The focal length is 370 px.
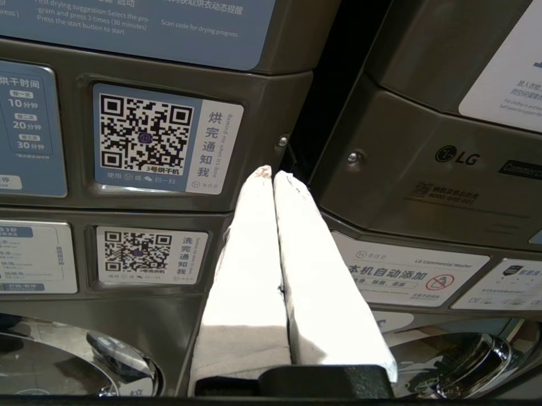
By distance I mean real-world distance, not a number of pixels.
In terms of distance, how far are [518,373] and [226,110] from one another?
0.91 metres

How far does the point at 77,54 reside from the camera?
206 mm

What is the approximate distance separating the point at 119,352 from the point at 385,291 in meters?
0.36

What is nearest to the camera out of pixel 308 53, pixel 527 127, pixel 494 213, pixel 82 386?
pixel 308 53

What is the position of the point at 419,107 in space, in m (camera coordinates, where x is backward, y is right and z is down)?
(-0.287, 0.110, -0.072)

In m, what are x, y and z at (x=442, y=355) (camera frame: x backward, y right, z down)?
(-0.691, 0.309, 0.276)

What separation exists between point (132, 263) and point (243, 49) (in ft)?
0.76

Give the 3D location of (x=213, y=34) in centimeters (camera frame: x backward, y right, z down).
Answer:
(-21.8, -3.4, -10.0)

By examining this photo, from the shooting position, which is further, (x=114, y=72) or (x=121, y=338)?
(x=121, y=338)

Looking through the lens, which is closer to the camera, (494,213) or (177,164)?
(177,164)

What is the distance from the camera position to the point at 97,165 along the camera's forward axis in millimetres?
265

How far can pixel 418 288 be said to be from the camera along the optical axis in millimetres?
458

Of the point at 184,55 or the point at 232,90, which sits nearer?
the point at 184,55

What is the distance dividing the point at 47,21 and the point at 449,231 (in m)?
0.38

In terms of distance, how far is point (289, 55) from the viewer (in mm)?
247

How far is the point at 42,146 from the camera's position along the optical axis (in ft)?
0.78

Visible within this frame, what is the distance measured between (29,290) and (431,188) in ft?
1.27

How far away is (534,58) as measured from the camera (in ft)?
0.86

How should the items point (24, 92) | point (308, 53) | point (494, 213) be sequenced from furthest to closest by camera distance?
point (494, 213), point (308, 53), point (24, 92)

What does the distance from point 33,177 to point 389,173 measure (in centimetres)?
28.2

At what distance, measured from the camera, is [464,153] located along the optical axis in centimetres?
31.4

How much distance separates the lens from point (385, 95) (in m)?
0.29

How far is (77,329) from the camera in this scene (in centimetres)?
42.7
